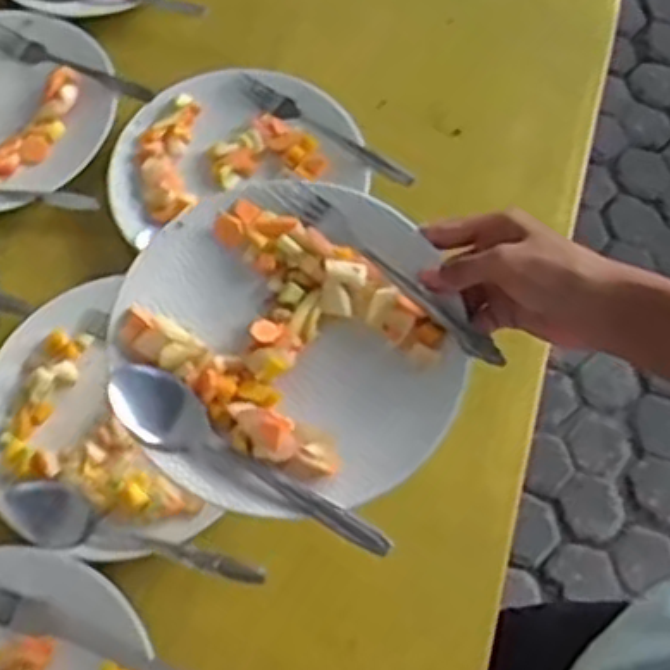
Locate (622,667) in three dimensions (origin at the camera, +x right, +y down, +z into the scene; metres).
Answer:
(0.155, 0.177, 0.565)

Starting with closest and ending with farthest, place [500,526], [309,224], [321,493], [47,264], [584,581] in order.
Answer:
[321,493]
[309,224]
[500,526]
[47,264]
[584,581]

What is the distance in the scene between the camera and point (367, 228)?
23.56 inches

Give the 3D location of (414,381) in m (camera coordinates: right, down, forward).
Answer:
(0.044, 0.025, 0.563)

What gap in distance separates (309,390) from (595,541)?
1.037 m

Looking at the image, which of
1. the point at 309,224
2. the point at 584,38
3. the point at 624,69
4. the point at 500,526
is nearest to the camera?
the point at 309,224

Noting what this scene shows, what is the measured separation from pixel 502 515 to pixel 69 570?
0.928 feet

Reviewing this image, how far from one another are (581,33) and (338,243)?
1.313 ft

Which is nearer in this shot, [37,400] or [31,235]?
[37,400]

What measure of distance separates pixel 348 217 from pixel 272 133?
0.227m

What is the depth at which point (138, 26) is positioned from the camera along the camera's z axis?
0.855 m

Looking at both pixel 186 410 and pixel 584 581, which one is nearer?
pixel 186 410

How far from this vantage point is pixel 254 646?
64.0cm

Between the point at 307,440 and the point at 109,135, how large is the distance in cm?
37.4

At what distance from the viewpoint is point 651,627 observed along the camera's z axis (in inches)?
22.80

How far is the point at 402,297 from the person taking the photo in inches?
22.67

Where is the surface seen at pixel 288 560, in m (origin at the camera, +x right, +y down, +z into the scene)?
(-0.030, 0.141, 0.652)

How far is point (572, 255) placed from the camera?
542mm

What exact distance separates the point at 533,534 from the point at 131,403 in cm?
105.0

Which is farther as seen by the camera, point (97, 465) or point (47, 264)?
point (47, 264)

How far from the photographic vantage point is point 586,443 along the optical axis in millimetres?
1547

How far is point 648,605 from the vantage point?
60.6 cm

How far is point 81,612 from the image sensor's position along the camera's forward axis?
0.645 metres
